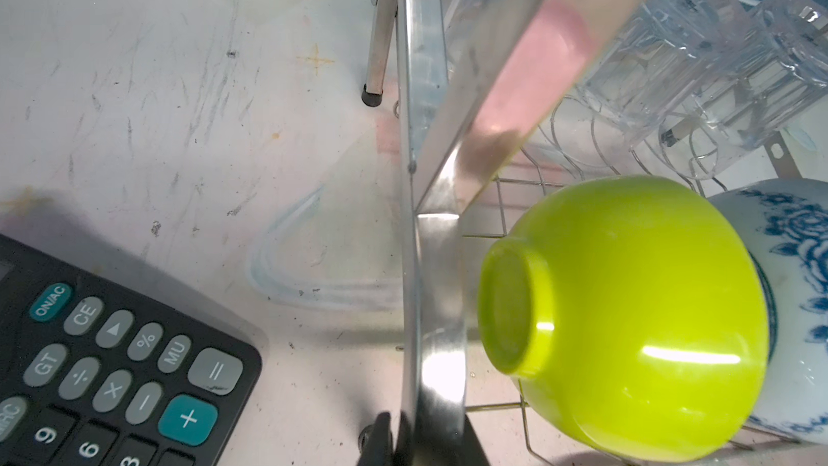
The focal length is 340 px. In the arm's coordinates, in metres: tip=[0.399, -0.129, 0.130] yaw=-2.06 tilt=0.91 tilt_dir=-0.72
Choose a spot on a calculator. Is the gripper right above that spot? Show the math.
Calculator: at (77, 372)
Where the gripper would land: (416, 427)
Error right in the picture ≈ -0.129 m
Error up in the picture ≈ 0.016 m
Picture right, in the arm's axes = (cos(yaw), sin(yaw)) = (cos(-2.06), sin(-2.06)) = (-0.470, -0.883)
Picture up, in the arm's axes = (-sin(yaw), cos(yaw)) = (0.883, -0.470)
Move = error right × picture right + error up × picture up = -0.129 × (-0.470, -0.883) + 0.016 × (0.883, -0.470) = (0.075, 0.106) m
New position = tip + move = (0.399, -0.129) + (0.075, 0.106) = (0.474, -0.023) m
Distance to move = √(0.075² + 0.106²) = 0.130 m
Lined up (within 0.02 m)? 0.130 ≥ 0.02, so no
